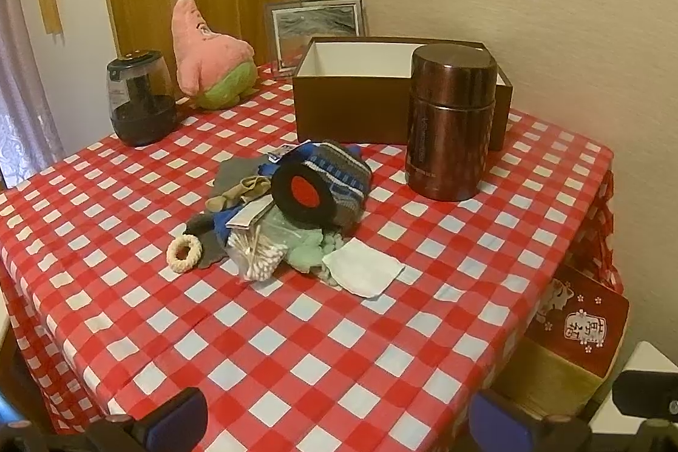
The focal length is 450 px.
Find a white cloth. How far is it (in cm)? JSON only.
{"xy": [363, 270], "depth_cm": 50.1}
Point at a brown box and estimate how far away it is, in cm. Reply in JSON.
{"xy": [349, 84], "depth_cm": 63.7}
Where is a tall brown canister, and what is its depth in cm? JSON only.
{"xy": [454, 78], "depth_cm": 48.3}
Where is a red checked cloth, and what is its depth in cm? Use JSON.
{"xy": [336, 396], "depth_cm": 38.9}
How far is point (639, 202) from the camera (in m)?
0.75
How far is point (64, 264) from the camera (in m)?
0.52
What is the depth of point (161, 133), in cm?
75.2
